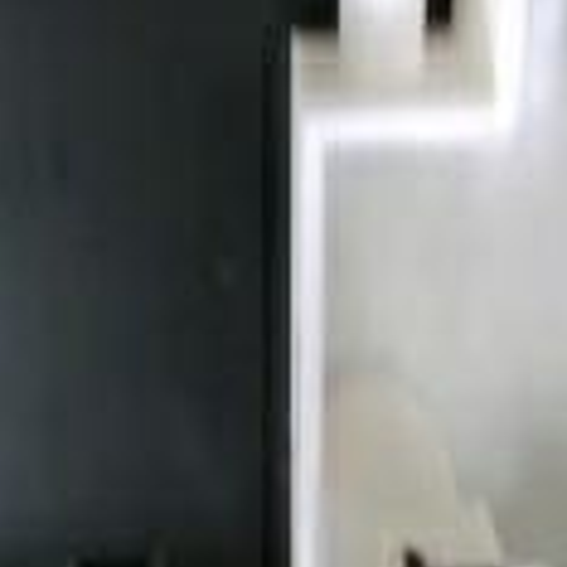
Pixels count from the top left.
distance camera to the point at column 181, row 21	0.149 m
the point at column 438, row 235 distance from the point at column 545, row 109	0.025 m
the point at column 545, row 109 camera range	0.154 m
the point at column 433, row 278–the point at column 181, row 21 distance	0.060 m
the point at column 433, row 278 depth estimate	0.161 m
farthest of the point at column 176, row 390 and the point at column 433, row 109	the point at column 176, row 390
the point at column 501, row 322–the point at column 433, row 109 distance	0.041 m
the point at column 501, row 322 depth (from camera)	0.164 m
